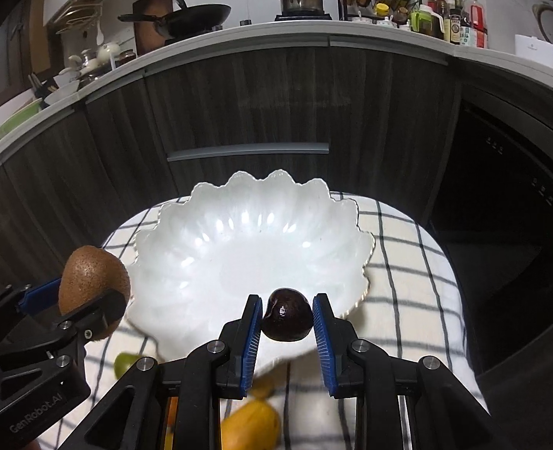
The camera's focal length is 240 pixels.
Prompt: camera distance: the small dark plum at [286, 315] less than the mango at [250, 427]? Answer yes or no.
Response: Yes.

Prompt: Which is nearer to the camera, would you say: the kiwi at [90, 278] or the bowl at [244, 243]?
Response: The kiwi.

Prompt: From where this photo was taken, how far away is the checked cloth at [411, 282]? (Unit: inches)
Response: 10.4 inches.

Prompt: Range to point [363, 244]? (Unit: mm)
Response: 239 millimetres.

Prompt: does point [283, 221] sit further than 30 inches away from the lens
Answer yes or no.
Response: No.

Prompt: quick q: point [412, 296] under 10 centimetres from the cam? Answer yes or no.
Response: No.

